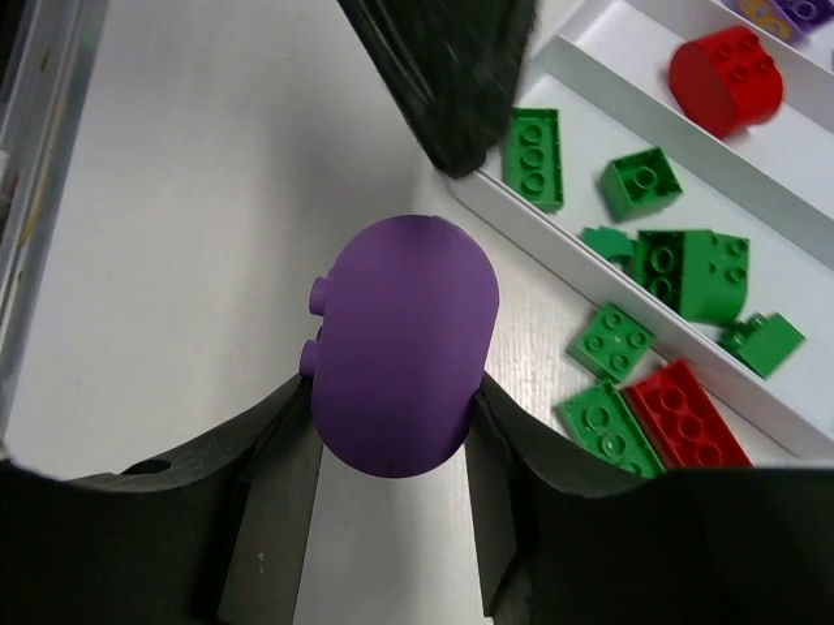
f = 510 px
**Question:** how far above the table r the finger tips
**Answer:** 13.8cm

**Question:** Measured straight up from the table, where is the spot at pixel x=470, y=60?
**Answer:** 22.2cm

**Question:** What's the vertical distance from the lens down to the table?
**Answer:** 28.7cm

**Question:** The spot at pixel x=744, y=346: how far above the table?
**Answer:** 3.6cm

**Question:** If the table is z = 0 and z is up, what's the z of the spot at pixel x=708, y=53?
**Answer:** 4.2cm

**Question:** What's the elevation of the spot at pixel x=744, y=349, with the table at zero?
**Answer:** 3.6cm

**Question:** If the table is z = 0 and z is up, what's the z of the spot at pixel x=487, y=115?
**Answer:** 21.7cm

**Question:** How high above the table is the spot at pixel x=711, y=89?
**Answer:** 3.2cm

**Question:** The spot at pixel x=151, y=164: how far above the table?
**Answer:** 0.0cm

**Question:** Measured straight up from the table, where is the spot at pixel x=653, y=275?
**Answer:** 2.1cm

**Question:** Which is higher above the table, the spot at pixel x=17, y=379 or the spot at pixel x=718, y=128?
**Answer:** the spot at pixel x=718, y=128

